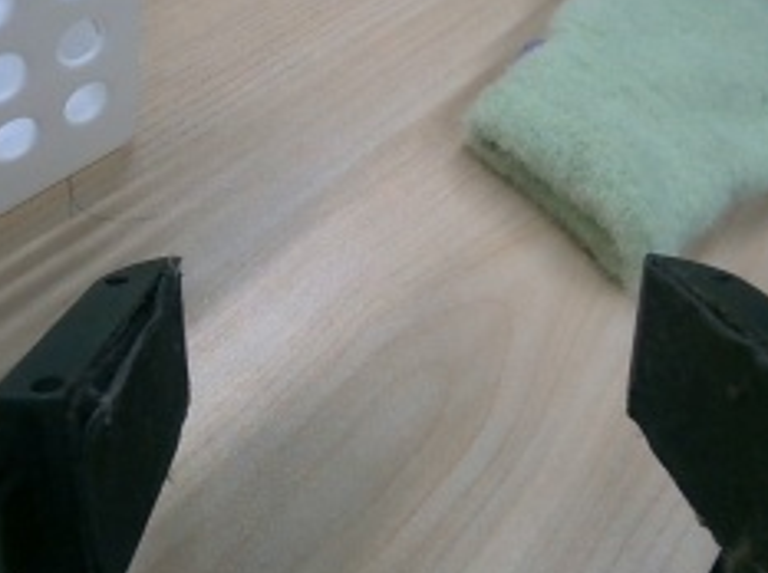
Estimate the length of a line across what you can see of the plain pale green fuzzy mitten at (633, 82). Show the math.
Real size ≈ 6.6 cm
Endpoints: (557, 13), (754, 193)
Apparent size = √((754 - 557)² + (193 - 13)²) = 267 px
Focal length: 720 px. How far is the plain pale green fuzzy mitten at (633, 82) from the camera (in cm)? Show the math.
Distance from the camera = focal length × real size / apparent size = 720 × 6.6 / 267 = 17.8 cm
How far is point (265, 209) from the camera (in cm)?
15.6
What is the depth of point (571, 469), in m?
0.14
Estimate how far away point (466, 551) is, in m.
0.13
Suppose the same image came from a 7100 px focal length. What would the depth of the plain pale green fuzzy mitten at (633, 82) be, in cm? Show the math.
Distance from the camera = focal length × real size / apparent size = 7100 × 6.6 / 267 = 175.5 cm
